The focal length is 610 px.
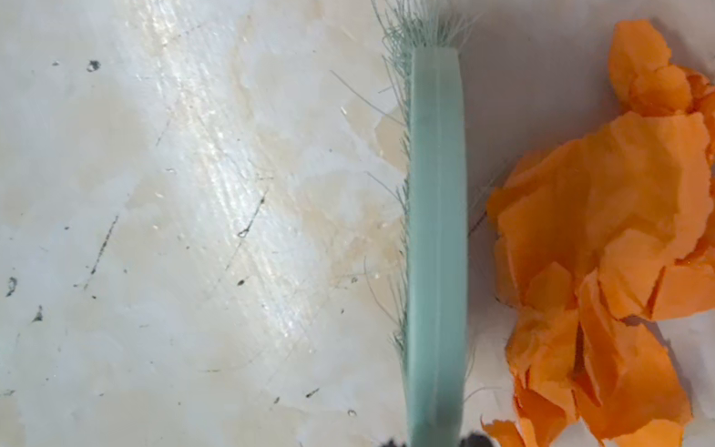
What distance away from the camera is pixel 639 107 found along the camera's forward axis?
191 mm

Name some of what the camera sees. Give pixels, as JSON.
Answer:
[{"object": "teal brush", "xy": [436, 218]}]

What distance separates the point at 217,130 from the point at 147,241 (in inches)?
1.96

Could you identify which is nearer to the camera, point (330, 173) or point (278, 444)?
point (330, 173)

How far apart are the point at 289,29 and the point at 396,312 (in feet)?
0.343

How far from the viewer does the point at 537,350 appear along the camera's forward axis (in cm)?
21.8

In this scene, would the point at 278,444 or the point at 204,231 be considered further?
the point at 278,444

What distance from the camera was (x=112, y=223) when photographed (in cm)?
24.2

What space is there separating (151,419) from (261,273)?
7.7cm

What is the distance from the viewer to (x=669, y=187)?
0.604ft

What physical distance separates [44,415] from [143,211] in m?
0.096

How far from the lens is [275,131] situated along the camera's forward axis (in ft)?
0.720

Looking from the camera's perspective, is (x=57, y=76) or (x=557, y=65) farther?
(x=57, y=76)

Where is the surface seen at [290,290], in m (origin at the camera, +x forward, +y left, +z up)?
(0.241, 0.024, -0.022)

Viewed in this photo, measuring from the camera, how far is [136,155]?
0.231 meters

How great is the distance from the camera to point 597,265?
203 mm

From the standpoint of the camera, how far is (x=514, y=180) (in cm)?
20.6

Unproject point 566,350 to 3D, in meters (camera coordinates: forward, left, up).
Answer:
(0.216, -0.074, -0.041)
